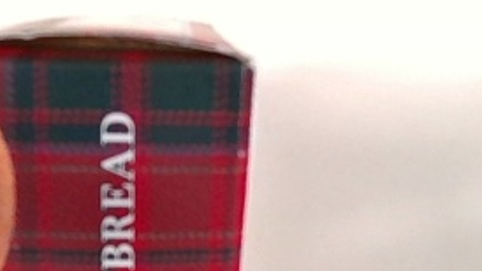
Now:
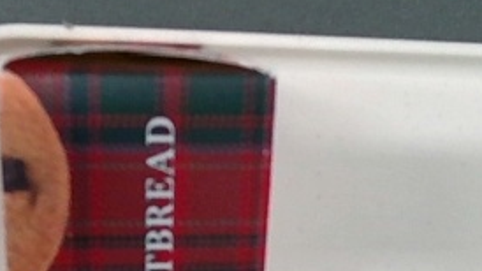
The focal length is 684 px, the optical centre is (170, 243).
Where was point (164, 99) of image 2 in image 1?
moved
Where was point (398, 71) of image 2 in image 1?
out of view
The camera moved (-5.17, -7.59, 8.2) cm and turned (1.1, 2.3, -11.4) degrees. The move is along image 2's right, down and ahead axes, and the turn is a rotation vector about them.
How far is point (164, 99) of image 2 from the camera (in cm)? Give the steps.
Same point in image 1: it moved, so can't triangulate
Estimated depth ~ 14.0 cm
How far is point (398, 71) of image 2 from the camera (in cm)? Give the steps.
Same point in image 1: out of view, so can't triangulate
Estimated depth ~ 18.0 cm
